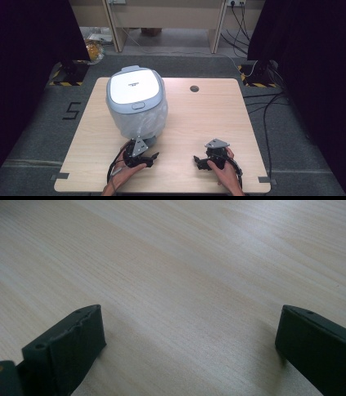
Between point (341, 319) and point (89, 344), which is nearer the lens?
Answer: Point (89, 344)
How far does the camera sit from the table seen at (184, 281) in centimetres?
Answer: 11.8 cm
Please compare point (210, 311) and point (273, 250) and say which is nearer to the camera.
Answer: Point (210, 311)
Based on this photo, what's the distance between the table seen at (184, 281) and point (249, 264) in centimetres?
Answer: 4.9 cm
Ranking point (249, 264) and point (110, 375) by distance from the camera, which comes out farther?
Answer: Point (249, 264)
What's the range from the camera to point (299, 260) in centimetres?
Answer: 12.6 cm
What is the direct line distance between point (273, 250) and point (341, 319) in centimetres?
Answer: 6.1 cm
